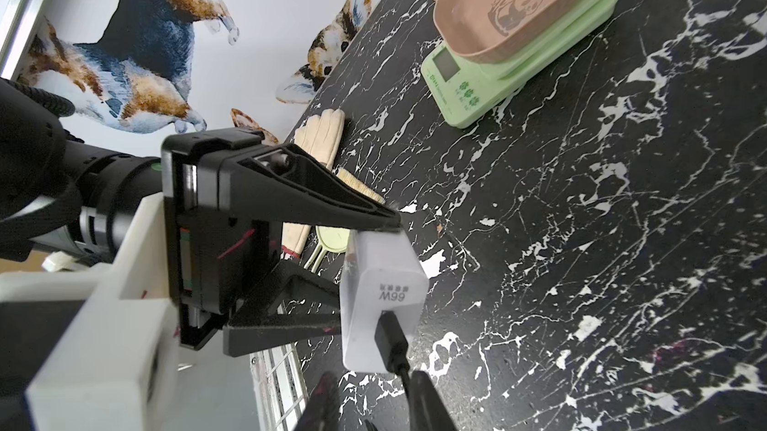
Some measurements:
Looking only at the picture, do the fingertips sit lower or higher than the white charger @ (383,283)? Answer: The fingertips are lower in the picture.
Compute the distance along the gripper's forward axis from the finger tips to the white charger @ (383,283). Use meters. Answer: The white charger @ (383,283) is 0.031m ahead.
